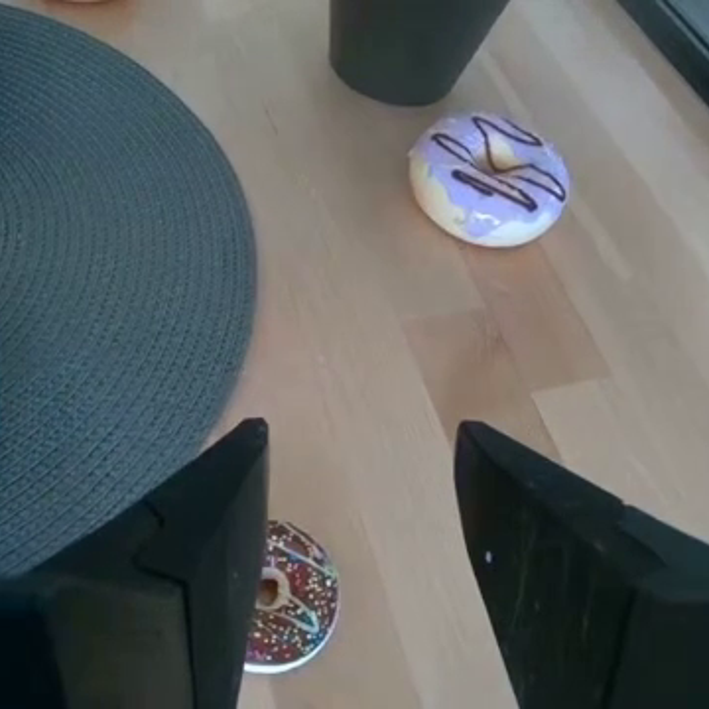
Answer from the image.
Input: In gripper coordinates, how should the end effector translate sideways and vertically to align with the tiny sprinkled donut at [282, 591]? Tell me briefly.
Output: Shift 1.9 centimeters left and 9.1 centimeters down.
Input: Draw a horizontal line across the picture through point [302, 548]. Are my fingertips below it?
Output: No.
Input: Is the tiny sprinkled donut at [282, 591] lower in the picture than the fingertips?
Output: Yes.
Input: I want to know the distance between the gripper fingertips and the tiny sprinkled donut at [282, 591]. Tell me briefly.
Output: Roughly 11.8 centimeters.
